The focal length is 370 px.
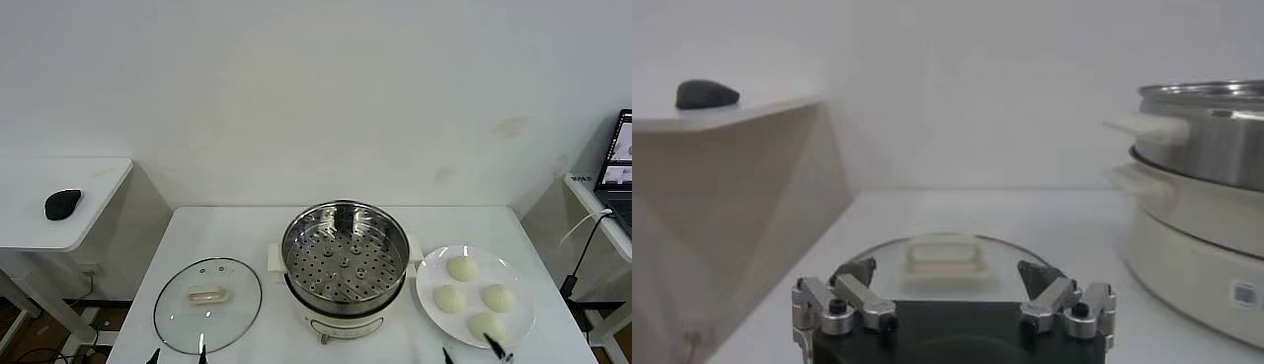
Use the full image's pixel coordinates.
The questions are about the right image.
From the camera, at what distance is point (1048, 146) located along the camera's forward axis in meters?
0.747

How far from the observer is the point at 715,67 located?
72.7 centimetres

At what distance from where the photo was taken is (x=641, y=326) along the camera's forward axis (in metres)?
0.989

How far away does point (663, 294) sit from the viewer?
0.947 m

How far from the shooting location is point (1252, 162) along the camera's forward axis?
0.302m

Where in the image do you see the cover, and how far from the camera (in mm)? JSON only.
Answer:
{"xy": [944, 264], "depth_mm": 507}

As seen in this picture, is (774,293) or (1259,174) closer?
(1259,174)

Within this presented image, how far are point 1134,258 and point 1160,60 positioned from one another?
16.76 inches

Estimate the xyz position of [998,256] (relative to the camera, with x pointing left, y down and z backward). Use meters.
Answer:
(-0.070, 0.105, -0.520)

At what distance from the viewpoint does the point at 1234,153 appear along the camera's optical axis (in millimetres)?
309

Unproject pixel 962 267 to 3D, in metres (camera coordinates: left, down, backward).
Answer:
(-0.019, 0.115, -0.497)

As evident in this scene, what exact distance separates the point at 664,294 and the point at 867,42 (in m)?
0.865

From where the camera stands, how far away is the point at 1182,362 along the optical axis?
0.340m

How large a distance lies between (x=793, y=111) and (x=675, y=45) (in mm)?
269

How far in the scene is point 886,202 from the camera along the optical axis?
72.4 cm

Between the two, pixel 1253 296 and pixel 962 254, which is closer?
pixel 1253 296

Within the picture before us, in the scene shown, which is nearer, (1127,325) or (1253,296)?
(1253,296)

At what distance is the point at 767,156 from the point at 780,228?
0.585 feet
